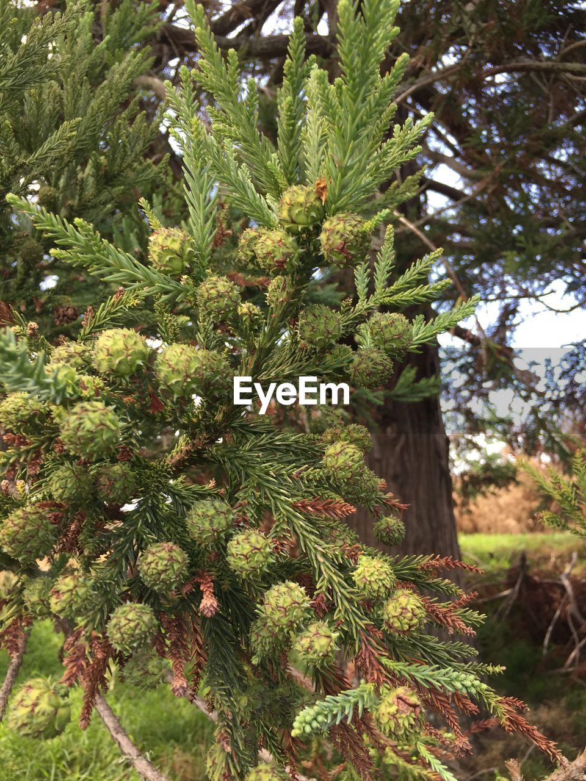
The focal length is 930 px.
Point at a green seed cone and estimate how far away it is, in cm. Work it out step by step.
Pixel: (193, 371)
Edge pixels: (155, 362), (231, 381)
Span in the image = sqrt((231 - 155)^2 + (381 - 362)^2) = 78 px
Actual span ≈ 2.6 cm
Distance = focal length * actual span / span in the image = 930 * 2.6 / 78 = 31.0 cm
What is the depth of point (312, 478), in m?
0.326
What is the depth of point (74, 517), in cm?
32.7
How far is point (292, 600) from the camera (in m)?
0.301
